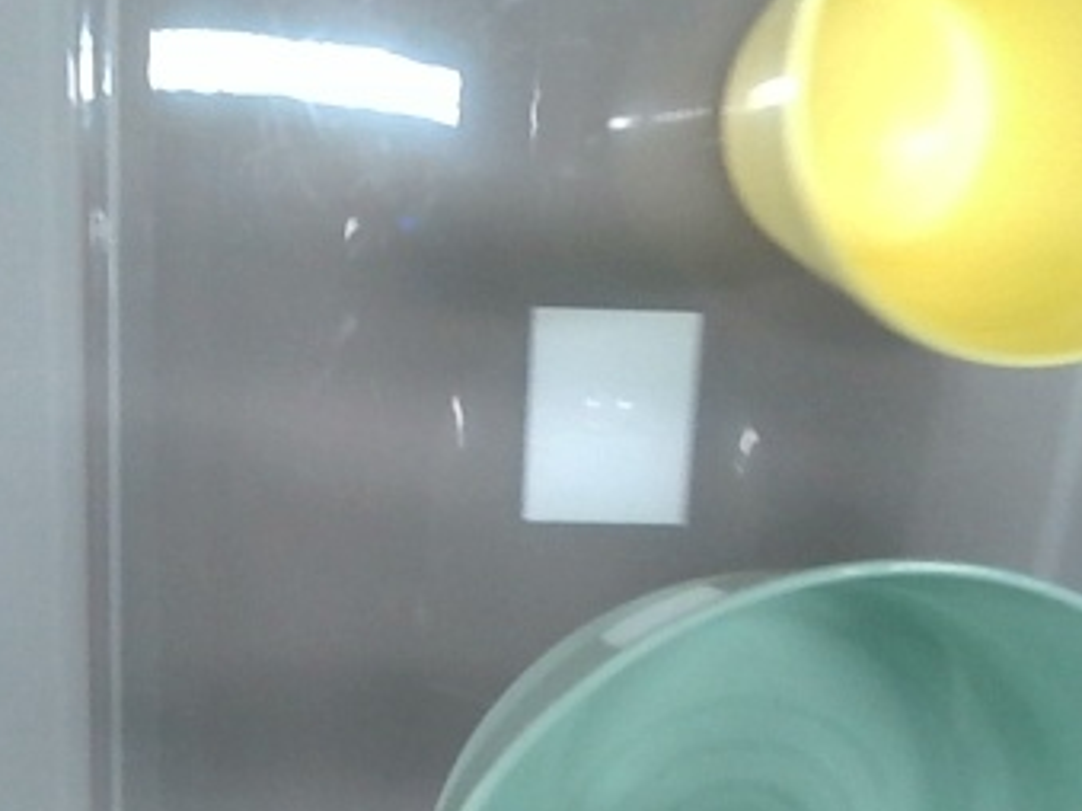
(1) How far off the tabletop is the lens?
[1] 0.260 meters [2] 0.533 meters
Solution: [1] 0.260 meters
